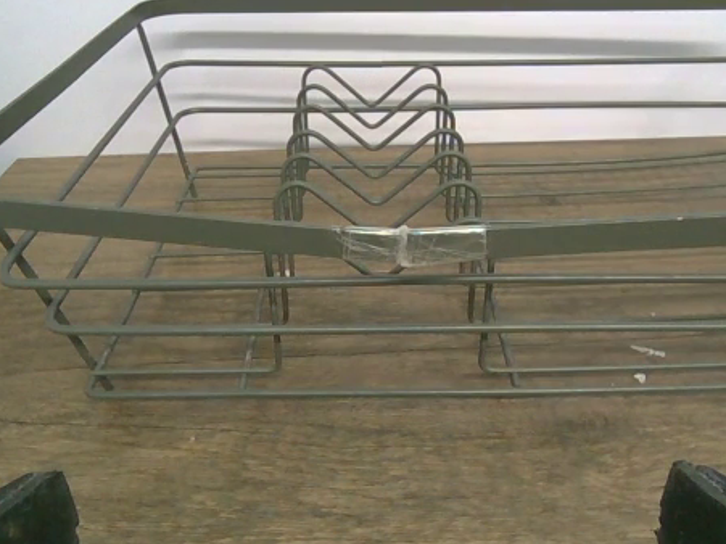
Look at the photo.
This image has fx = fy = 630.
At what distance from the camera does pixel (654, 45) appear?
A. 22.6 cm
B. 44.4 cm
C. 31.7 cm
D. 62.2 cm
B. 44.4 cm
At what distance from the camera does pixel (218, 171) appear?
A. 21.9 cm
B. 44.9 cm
B. 44.9 cm
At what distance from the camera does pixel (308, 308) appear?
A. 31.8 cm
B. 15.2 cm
A. 31.8 cm
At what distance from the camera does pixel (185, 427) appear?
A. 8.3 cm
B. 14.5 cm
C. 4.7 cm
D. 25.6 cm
D. 25.6 cm
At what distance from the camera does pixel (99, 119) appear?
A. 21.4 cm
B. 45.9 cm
B. 45.9 cm
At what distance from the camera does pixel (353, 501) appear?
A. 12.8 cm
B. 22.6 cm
B. 22.6 cm
